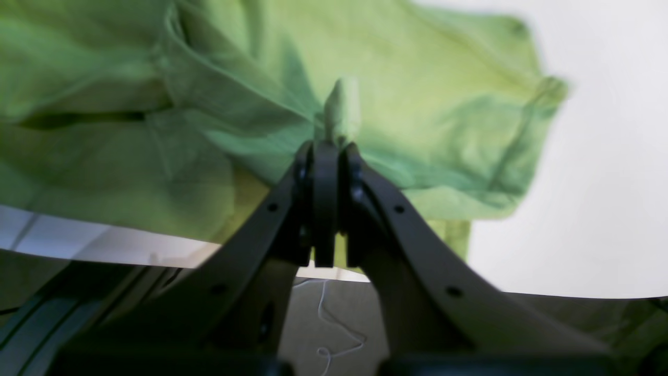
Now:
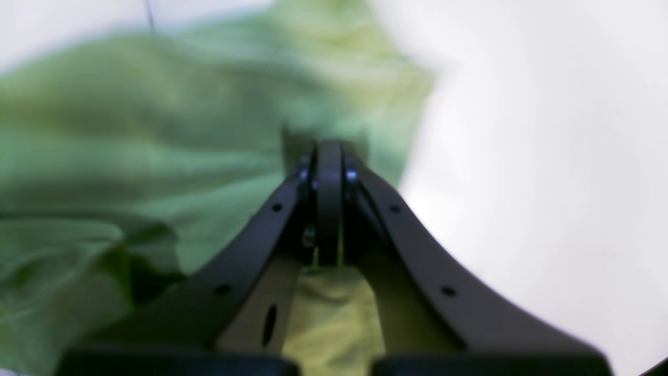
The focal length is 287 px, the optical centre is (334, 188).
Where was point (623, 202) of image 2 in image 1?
out of view
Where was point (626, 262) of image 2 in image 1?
[654, 164]
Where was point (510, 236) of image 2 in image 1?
[594, 104]
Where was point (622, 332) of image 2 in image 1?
[631, 230]
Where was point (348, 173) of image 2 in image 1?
on the gripper
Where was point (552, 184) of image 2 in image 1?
[635, 69]
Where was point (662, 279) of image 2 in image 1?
out of view
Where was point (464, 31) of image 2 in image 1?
out of view
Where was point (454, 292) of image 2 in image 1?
on the gripper
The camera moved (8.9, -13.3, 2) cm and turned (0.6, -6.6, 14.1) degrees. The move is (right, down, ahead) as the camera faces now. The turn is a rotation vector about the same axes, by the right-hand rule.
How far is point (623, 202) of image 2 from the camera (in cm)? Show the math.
Same point in image 1: out of view, so can't triangulate
Estimated depth ≈ 16.5 cm
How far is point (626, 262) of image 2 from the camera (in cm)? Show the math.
Same point in image 1: (654, 164)
Lens distortion: too large to triangulate
Estimated depth ≈ 18.0 cm
